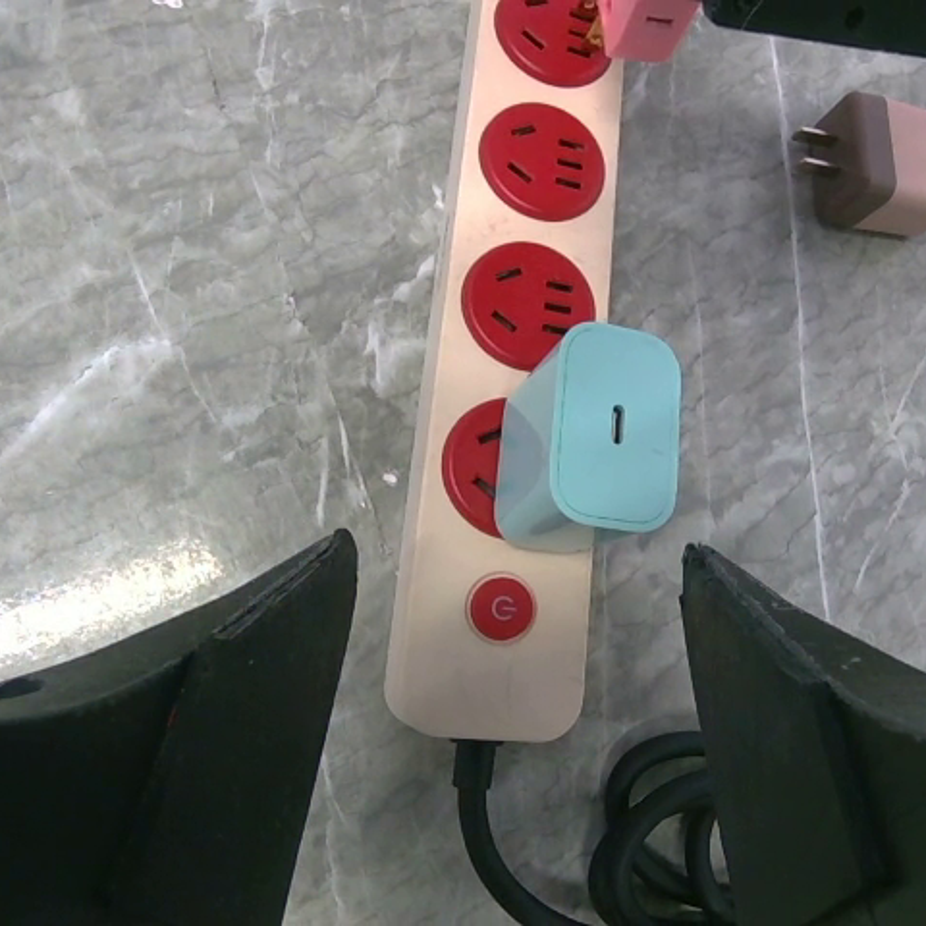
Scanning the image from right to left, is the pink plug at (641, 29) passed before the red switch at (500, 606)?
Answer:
yes
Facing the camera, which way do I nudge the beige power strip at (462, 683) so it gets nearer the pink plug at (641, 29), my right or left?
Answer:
left
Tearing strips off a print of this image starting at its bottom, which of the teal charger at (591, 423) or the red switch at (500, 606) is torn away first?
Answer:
the red switch
